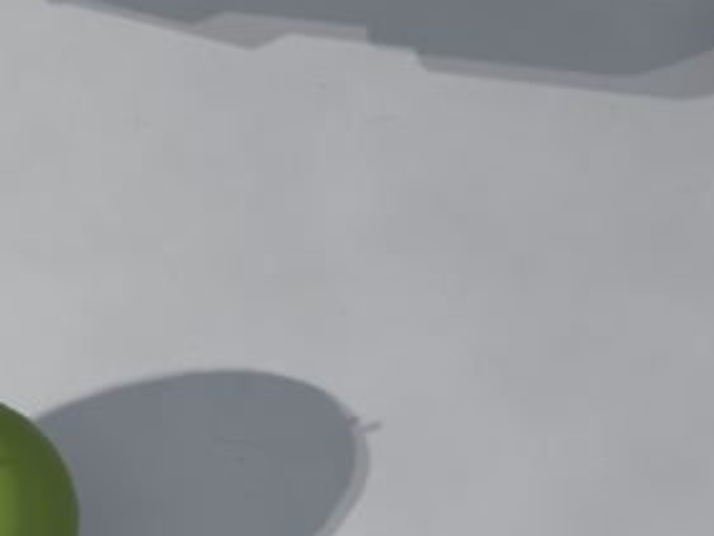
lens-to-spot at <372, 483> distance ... 616 mm
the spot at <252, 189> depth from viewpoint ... 664 mm
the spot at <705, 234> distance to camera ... 679 mm
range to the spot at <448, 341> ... 645 mm
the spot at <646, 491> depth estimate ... 627 mm
